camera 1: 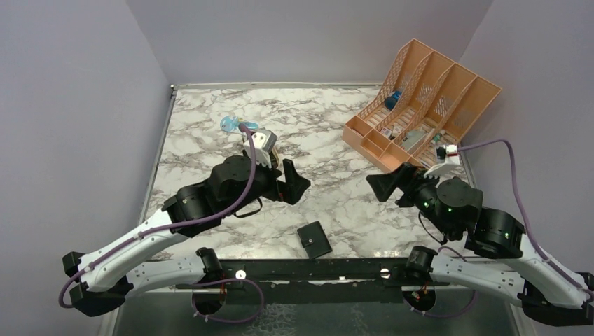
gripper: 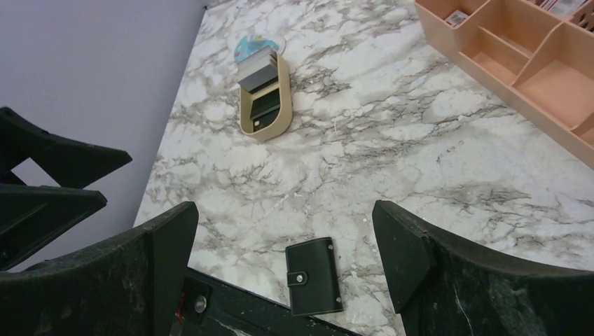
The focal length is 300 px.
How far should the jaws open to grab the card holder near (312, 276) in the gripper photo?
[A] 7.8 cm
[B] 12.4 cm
[A] 7.8 cm
